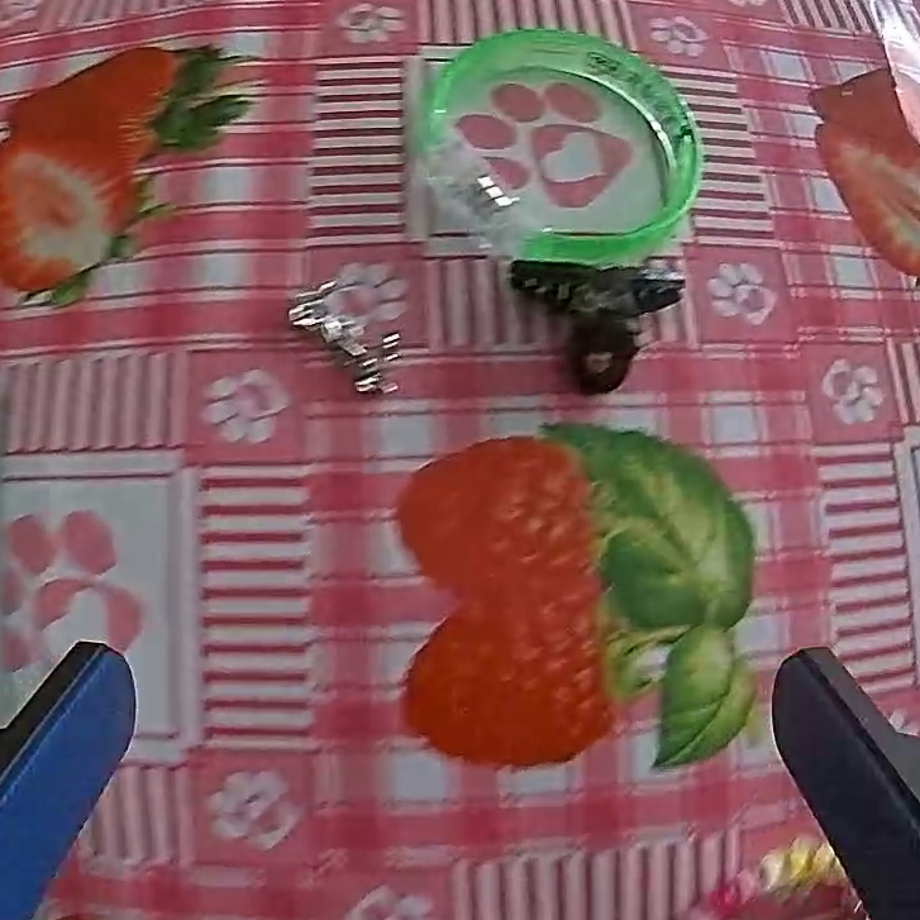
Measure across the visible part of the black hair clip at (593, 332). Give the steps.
Actual size ~ 3.0 cm
Edge pixels: (590, 392), (597, 267)
Size in pixels = sqrt((597 - 590)**2 + (392 - 267)**2) = 125 px
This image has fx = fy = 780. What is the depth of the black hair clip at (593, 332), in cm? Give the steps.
Depth = focal length * actual size / size in pixels = 780 * 3.0 / 125 = 18.7 cm
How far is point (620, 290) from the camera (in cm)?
17.7
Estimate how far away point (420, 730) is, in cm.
16.5
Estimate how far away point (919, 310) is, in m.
0.199
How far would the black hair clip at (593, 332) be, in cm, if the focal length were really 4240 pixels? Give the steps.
Depth = focal length * actual size / size in pixels = 4240 * 3.0 / 125 = 101.8 cm
